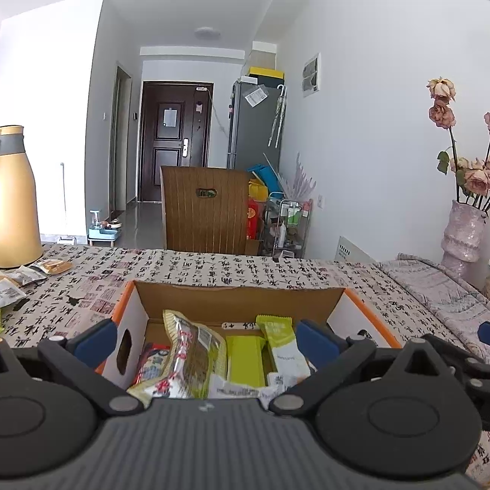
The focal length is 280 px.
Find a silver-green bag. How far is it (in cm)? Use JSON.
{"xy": [194, 358], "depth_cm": 26.8}
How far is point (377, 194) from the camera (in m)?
1.176
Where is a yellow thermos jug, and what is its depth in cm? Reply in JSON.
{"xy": [11, 200], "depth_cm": 47.9}
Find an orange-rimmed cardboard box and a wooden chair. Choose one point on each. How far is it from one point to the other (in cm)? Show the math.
Orange-rimmed cardboard box: at (128, 298), depth ≈ 33.8 cm
Wooden chair: at (209, 209), depth ≈ 119.3 cm
Offset across the image ≈ 26.1 cm
Depth offset = 119.3 - 33.8 = 85.5 cm
Distance = √(offset across the image² + depth offset²) = √(26.1² + 85.5²) = 89.4 cm
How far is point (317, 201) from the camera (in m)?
1.922
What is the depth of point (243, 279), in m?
0.566
